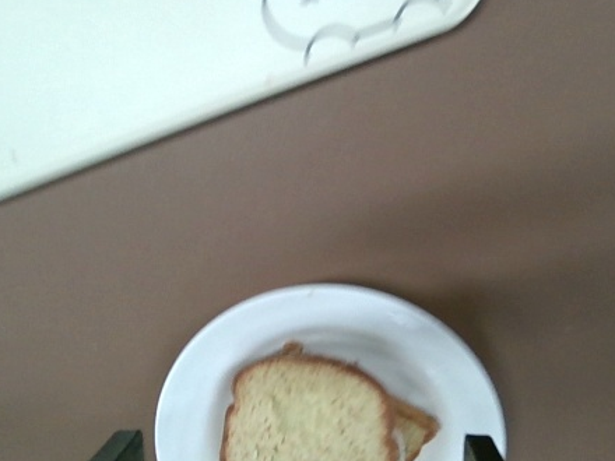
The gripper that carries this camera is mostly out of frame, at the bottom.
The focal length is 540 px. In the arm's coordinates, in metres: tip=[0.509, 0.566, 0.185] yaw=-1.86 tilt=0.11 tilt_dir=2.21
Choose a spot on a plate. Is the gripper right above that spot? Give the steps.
Plate: at (196, 394)
Spot straight below the gripper: (342, 293)
Error right in the picture ≈ -0.098 m
Error up in the picture ≈ -0.072 m
Picture right, in the arm's axes = (cos(yaw), sin(yaw)) = (cos(-1.86), sin(-1.86)) = (-0.285, -0.958)
Picture up, in the arm's axes = (-sin(yaw), cos(yaw)) = (0.958, -0.285)
Move = error right * picture right + error up * picture up = -0.098 * (-0.285, -0.958) + (-0.072) * (0.958, -0.285) = (-0.041, 0.114) m
Target = tip + move = (0.509, 0.566) + (-0.041, 0.114) = (0.468, 0.680) m
Distance to move = sqrt((-0.041)^2 + 0.114^2) = 0.121 m
Lined up (within 0.02 m)? 0.121 >= 0.02, so no
